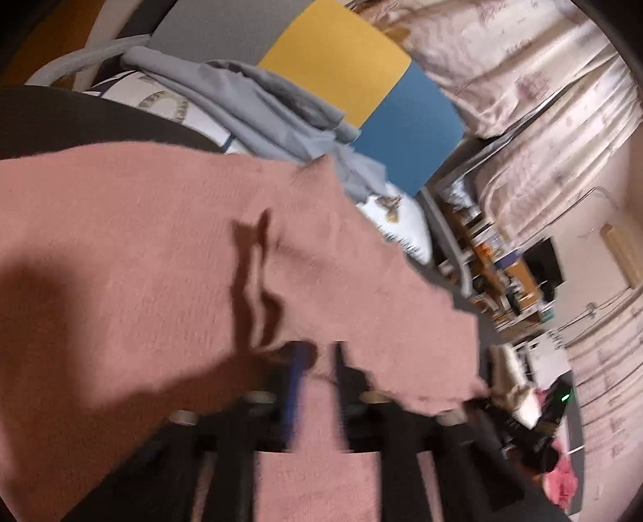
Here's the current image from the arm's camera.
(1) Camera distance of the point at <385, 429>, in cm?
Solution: 6.0 cm
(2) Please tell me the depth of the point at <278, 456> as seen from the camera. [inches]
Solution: 3.7 in
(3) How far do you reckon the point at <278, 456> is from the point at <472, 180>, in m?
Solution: 1.406 m
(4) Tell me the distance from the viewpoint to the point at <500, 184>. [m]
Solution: 1.080 m
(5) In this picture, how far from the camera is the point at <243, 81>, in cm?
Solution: 46.1 cm
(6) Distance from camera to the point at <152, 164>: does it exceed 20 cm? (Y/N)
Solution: N
